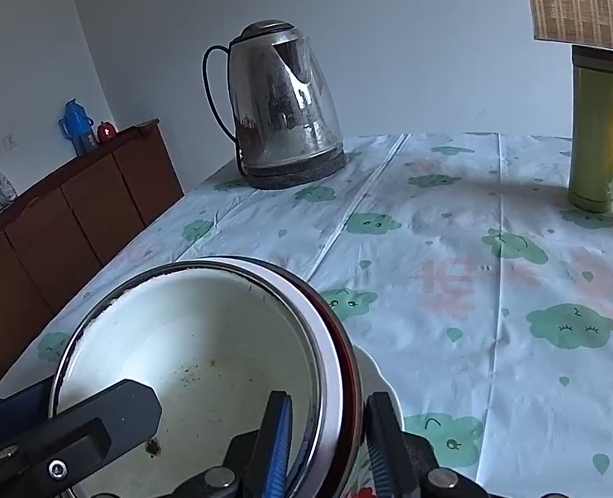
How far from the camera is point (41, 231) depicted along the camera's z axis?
5.259 ft

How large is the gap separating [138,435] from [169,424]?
6.0 cm

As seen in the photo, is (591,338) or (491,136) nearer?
(591,338)

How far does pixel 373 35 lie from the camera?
59.64 inches

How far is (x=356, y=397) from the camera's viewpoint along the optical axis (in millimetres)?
107

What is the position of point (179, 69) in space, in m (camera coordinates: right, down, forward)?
(-0.729, -1.055, 1.985)

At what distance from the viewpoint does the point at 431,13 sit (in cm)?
135.6

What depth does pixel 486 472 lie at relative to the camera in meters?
0.163

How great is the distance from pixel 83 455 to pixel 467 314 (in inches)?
10.24

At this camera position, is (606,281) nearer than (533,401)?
No

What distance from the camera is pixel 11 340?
4.670 ft

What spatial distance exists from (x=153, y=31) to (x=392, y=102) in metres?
1.428

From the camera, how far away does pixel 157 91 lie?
213.3 centimetres

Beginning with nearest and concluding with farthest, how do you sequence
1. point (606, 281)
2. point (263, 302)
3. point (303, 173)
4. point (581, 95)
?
point (263, 302), point (606, 281), point (581, 95), point (303, 173)

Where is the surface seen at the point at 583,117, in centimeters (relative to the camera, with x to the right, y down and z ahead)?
(28.5, -15.0, 31.5)

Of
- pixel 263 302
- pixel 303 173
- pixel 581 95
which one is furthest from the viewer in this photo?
pixel 303 173

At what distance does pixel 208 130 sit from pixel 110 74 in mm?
883

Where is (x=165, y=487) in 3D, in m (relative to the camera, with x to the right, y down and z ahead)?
(-0.060, 0.096, 0.130)

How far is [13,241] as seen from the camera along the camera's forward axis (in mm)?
1462

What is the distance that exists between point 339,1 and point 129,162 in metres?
1.449

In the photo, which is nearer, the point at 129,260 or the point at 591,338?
the point at 591,338

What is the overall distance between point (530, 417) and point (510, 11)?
1651 mm

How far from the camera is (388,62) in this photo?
1.561 meters
